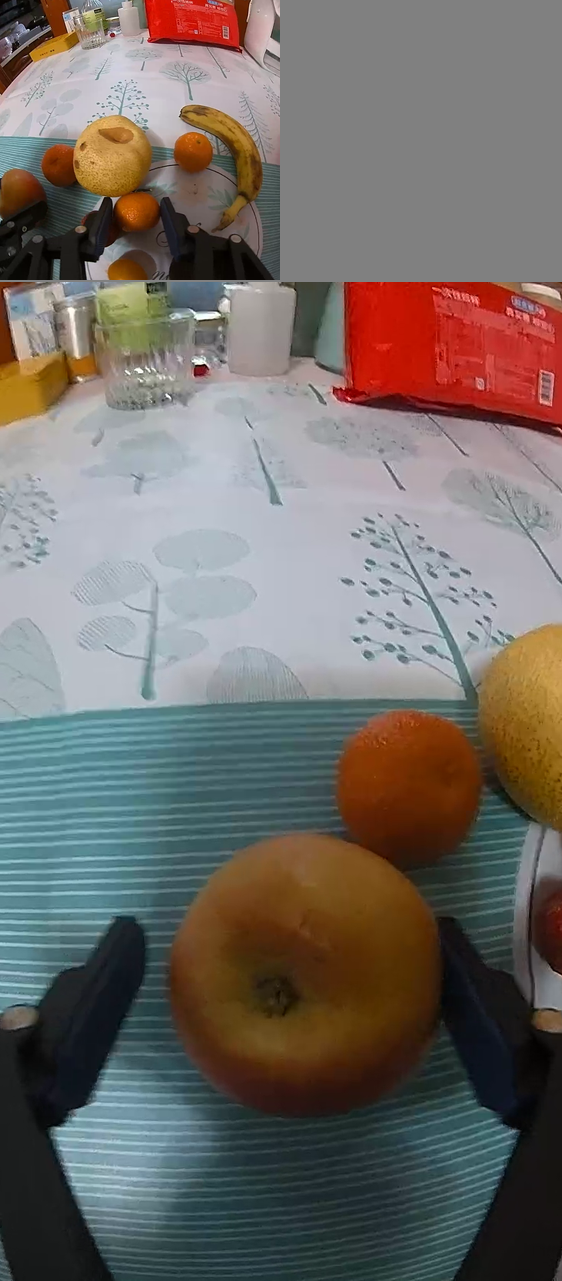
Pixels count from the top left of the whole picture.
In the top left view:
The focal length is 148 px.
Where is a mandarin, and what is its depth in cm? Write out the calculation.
Pixel: (136, 211)
Edge pixels: (115, 213), (159, 210)
Size in pixels = √((159 - 115)² + (213 - 210)²) = 44 px
Actual size ≈ 3.5 cm
Distance from the camera = focal length · actual size / size in pixels = 148 · 3.5 / 44 = 11.8 cm
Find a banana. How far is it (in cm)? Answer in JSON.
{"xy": [233, 145], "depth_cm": 14.1}
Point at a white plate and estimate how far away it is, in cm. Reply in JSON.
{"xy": [203, 197], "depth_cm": 14.0}
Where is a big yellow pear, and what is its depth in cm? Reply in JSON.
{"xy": [111, 155], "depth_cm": 9.8}
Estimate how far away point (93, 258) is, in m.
0.062
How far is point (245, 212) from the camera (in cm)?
12.6
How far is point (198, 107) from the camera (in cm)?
15.7
